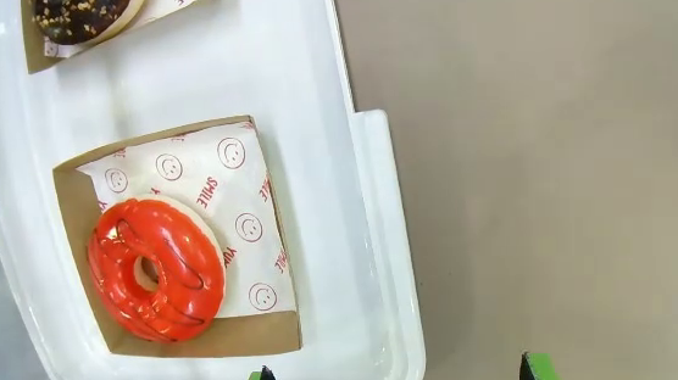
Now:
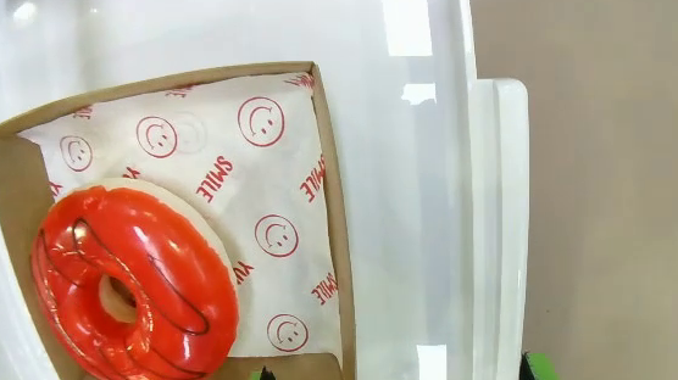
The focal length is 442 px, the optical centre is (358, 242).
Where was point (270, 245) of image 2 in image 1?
[245, 234]
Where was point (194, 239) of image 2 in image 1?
[195, 231]
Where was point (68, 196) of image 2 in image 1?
[113, 207]
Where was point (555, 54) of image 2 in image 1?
[424, 85]
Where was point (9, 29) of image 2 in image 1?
[63, 99]
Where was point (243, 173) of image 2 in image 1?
[224, 187]
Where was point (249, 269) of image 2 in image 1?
[234, 252]
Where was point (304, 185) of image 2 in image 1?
[261, 191]
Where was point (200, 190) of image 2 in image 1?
[199, 200]
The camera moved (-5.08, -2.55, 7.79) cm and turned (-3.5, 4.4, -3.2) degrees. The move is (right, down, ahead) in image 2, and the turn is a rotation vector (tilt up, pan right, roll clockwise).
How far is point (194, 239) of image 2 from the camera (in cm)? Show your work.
In image 1: (195, 231)
Lens distortion: too large to triangulate
Estimated depth ≈ 14.5 cm
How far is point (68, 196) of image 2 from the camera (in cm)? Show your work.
In image 1: (113, 207)
Lens distortion: too large to triangulate
Estimated depth ≈ 14.0 cm
